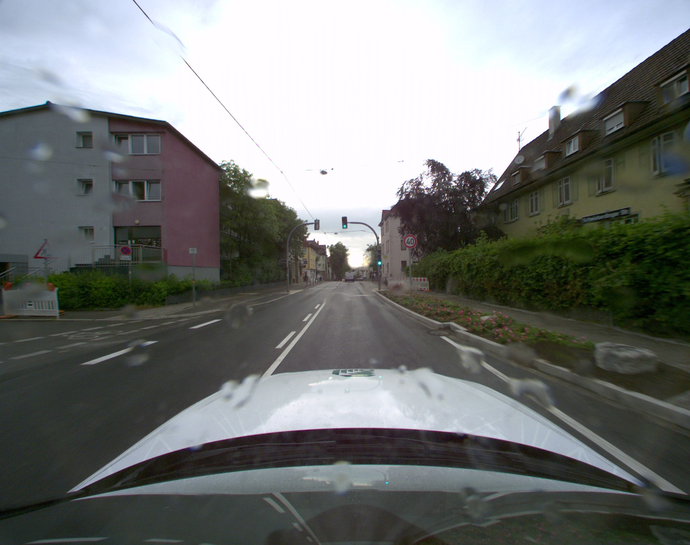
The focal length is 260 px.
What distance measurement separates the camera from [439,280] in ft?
56.7

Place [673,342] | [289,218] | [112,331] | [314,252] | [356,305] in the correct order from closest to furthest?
[673,342]
[112,331]
[356,305]
[289,218]
[314,252]

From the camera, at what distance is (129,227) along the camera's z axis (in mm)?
14913

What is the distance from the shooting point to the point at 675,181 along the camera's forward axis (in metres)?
10.6

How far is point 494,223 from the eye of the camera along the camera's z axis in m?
19.2

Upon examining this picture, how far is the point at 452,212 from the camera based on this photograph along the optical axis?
2093cm

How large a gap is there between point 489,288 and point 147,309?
1554 centimetres

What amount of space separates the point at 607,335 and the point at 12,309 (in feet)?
61.1

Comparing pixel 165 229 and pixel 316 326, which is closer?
pixel 316 326

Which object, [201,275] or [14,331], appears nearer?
[14,331]

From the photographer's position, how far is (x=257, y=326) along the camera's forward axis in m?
7.55

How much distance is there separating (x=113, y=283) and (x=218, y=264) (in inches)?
357

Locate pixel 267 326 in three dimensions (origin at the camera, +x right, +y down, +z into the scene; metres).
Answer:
(-2.38, 1.59, 7.48)

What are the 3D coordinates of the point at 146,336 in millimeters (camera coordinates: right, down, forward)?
(-5275, 1678, 6711)

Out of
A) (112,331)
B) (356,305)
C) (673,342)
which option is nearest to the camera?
(673,342)

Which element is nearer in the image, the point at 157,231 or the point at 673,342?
the point at 673,342

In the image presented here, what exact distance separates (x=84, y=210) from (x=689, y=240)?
23446 millimetres

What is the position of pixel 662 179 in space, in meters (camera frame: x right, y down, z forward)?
(13.41, -3.88, 11.08)

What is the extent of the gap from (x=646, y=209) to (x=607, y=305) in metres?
9.58

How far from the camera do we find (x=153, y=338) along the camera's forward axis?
20.5 feet

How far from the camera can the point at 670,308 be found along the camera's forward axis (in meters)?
4.79

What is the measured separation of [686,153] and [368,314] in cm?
766

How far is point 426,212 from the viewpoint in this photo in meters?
21.1
